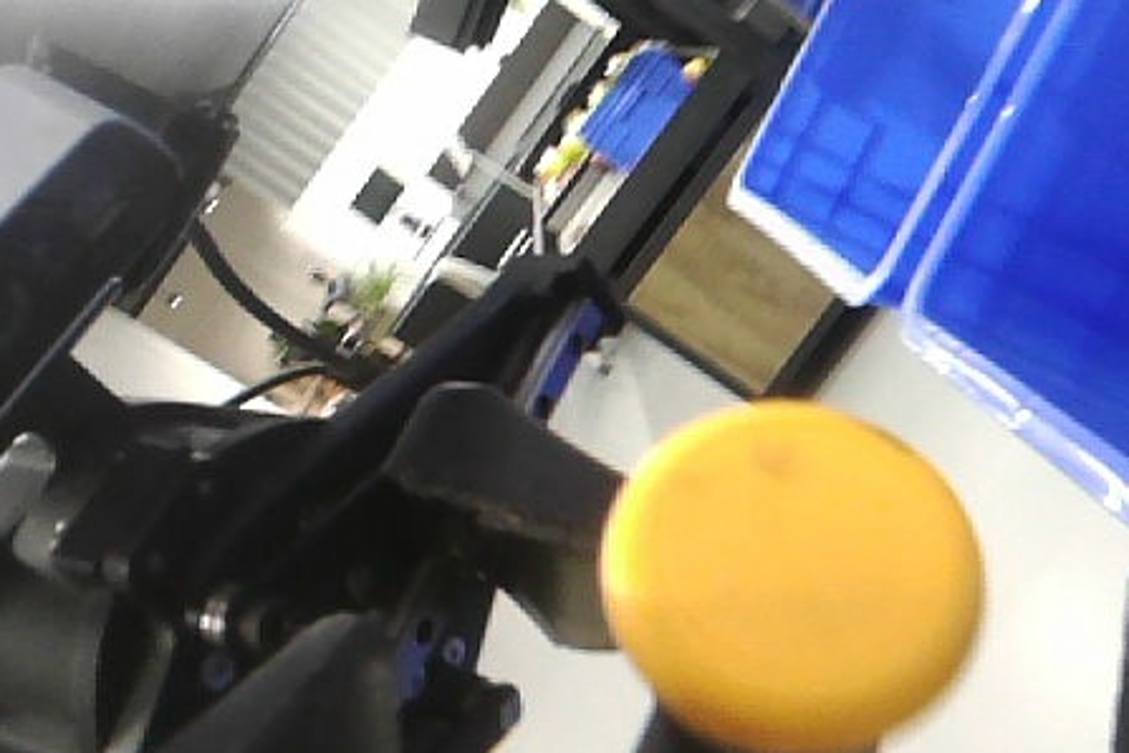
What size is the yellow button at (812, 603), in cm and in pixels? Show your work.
Actual span ≈ 3.7 cm
Opposite edges: (677, 432), (904, 719)
Span in the image = sqrt((904 - 677)^2 + (719 - 432)^2) = 366 px
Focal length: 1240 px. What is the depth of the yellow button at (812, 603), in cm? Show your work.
Distance from the camera = focal length * actual span / span in the image = 1240 * 3.7 / 366 = 12.5 cm
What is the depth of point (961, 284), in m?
0.531
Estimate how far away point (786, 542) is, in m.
0.123
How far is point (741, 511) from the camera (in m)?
0.125
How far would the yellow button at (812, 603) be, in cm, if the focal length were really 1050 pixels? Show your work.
Distance from the camera = focal length * actual span / span in the image = 1050 * 3.7 / 366 = 10.6 cm
